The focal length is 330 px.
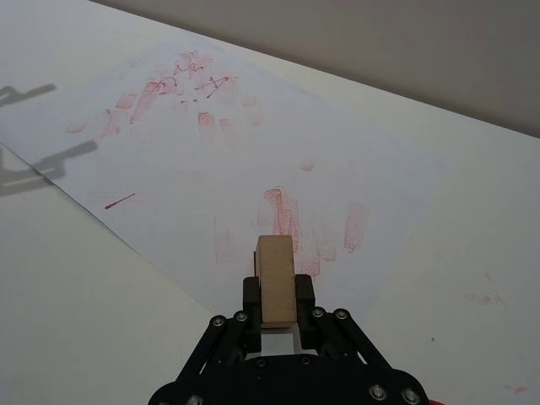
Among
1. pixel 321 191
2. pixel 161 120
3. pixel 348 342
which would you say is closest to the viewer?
pixel 348 342

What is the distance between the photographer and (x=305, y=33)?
32.0 centimetres

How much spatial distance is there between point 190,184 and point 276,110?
93 mm

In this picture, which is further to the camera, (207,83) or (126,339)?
(207,83)

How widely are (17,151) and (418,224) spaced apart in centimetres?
27.7

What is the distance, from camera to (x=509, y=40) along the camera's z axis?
27.7 centimetres

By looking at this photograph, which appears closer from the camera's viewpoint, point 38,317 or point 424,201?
point 38,317

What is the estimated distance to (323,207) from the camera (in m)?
0.222

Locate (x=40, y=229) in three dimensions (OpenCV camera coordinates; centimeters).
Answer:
(-14.2, 1.7, 20.1)

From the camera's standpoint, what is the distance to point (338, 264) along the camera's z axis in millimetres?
203

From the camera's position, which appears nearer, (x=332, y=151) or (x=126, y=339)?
(x=126, y=339)

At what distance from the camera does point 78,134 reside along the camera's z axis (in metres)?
0.237

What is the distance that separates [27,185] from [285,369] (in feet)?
0.677

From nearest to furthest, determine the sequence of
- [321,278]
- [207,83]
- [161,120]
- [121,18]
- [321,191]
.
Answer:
[321,278] < [321,191] < [161,120] < [207,83] < [121,18]

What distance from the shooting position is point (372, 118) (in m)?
0.267

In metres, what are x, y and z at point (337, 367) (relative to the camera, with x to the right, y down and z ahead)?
(0.022, 0.054, 0.108)

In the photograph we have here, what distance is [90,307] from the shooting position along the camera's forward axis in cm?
18.2

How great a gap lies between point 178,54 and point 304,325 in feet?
0.836

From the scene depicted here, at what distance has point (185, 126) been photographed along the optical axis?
247mm

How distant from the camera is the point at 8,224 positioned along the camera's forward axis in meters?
0.202

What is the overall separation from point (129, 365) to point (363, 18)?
1.049 feet

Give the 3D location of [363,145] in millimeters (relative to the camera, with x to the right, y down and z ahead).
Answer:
(69, -43, 252)

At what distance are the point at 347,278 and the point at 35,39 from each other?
325mm
